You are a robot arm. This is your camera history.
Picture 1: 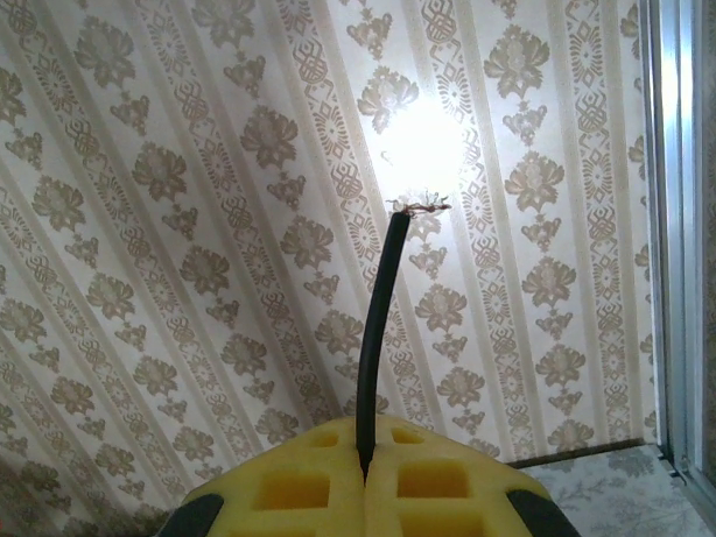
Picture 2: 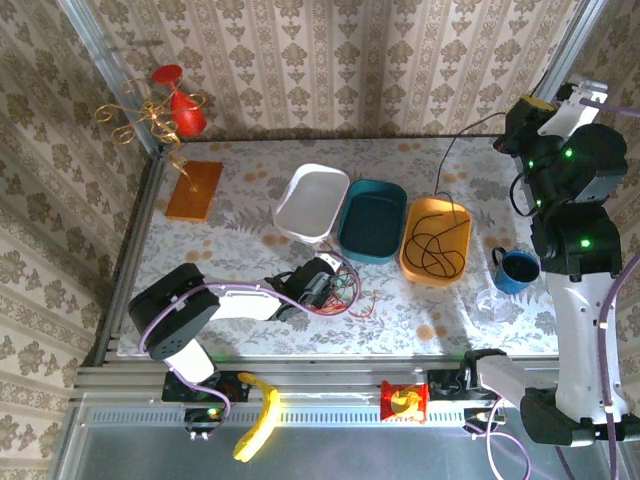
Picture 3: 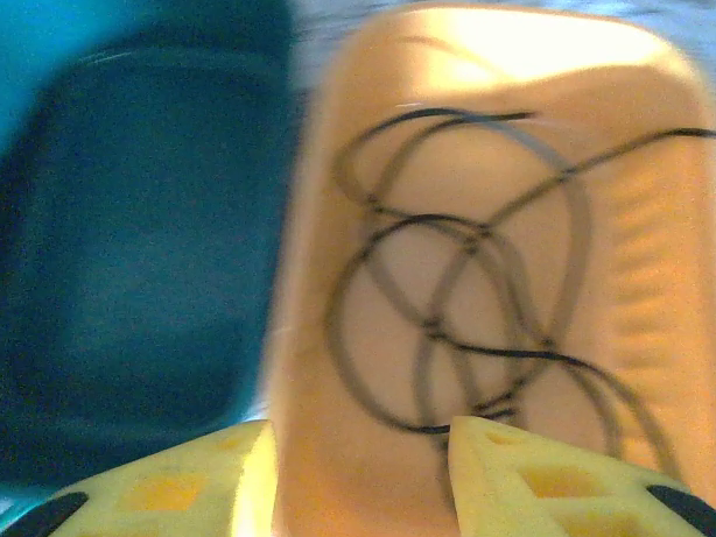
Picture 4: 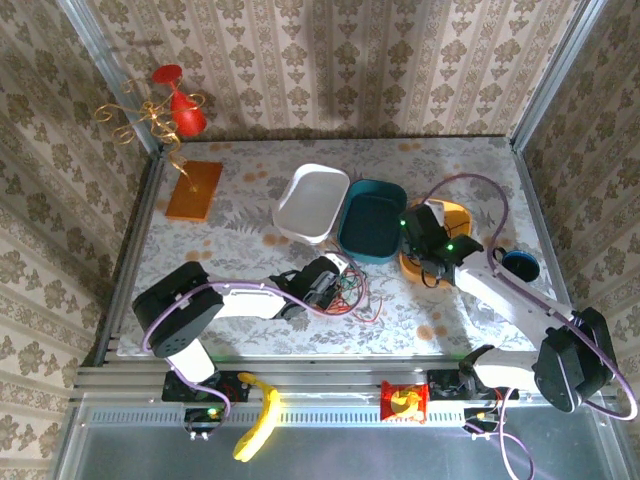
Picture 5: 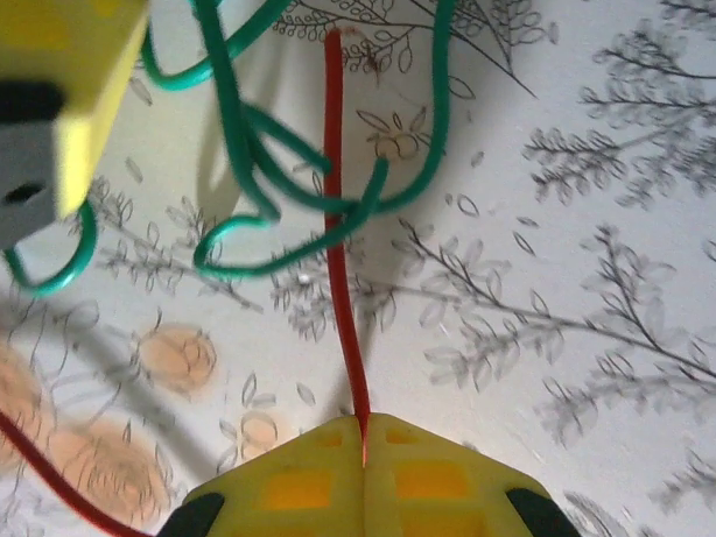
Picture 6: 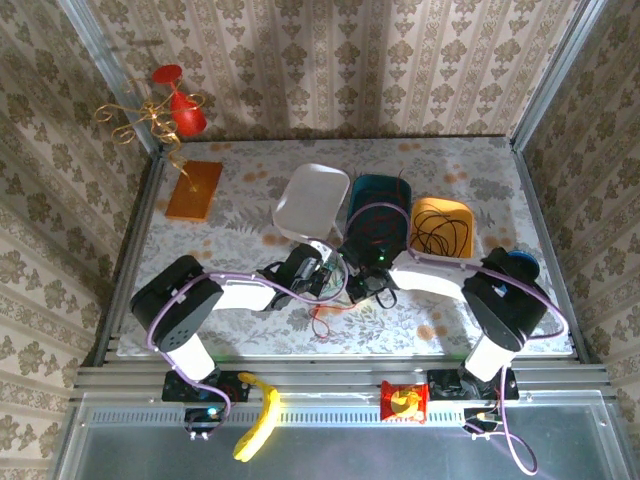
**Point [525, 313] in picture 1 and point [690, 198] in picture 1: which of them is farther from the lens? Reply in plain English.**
Of point [525, 313] in picture 1 and point [690, 198] in picture 1, the one with the larger depth is point [525, 313] in picture 1.

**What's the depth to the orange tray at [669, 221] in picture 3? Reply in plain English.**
The orange tray at [669, 221] in picture 3 has a depth from the camera of 19.6 cm.

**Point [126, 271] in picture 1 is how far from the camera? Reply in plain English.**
Point [126, 271] in picture 1 lies at roughly 59.5 cm from the camera.

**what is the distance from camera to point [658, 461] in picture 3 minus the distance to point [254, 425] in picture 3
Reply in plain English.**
Subtracting the depth of point [254, 425] in picture 3 from that of point [658, 461] in picture 3 gives 9.8 cm.

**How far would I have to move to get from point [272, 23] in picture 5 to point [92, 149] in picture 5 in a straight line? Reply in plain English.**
The 3D distance between point [272, 23] in picture 5 and point [92, 149] in picture 5 comes to 4.7 cm.

